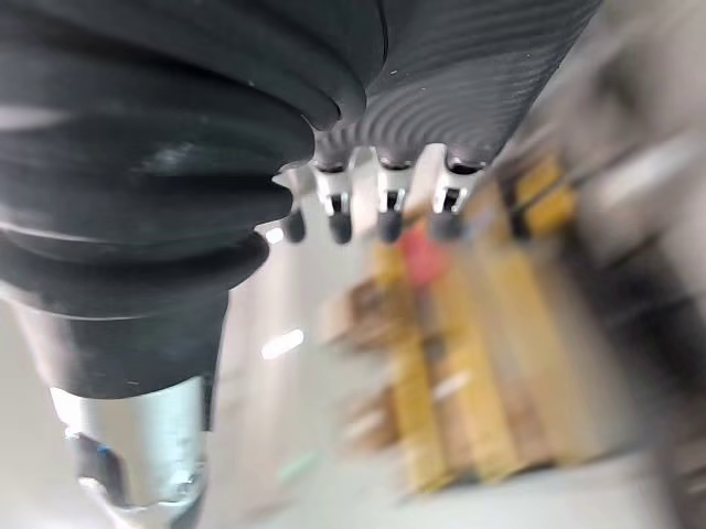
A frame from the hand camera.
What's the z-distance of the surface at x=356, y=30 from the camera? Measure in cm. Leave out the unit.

5.3

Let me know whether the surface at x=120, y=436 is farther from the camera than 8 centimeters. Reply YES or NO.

YES

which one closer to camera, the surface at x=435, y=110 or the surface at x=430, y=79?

surface at x=430, y=79

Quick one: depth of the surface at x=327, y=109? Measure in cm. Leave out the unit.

7.1

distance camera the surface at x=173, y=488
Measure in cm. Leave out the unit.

16.6

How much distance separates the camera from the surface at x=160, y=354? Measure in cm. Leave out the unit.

9.7

